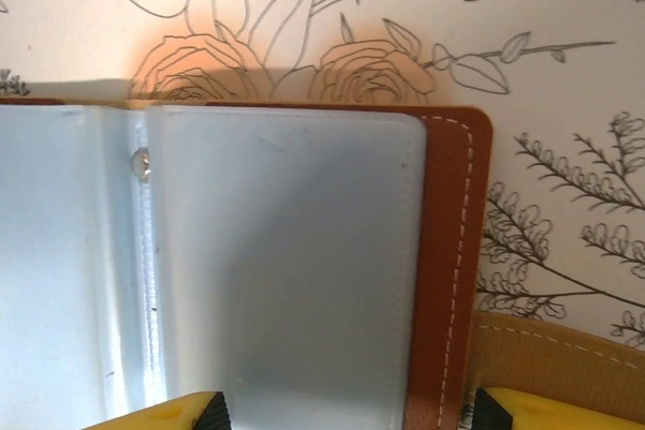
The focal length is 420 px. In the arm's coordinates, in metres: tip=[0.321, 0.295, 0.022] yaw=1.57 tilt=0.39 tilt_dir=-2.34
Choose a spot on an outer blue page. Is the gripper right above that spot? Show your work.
Outer blue page: pixel (279, 271)
Going straight down, the gripper lands at: (351, 409)
Gap right in the image ≈ -0.014 m
Gap up in the image ≈ 0.032 m
Image right, in the arm's axes = (cos(yaw), sin(yaw)) = (cos(1.57), sin(1.57)) = (0.001, 1.000)
Image up, in the arm's axes = (-sin(yaw), cos(yaw)) = (-1.000, 0.001)
Move = gap right * image right + gap up * image up = -0.014 * (0.001, 1.000) + 0.032 * (-1.000, 0.001) = (-0.032, -0.014) m
New position = tip + move = (0.321, 0.295) + (-0.032, -0.014) = (0.289, 0.281) m
Length of the move = sqrt((-0.032)^2 + (-0.014)^2) = 0.035 m
Lined up (within 0.02 m)? 0.035 >= 0.02, so no
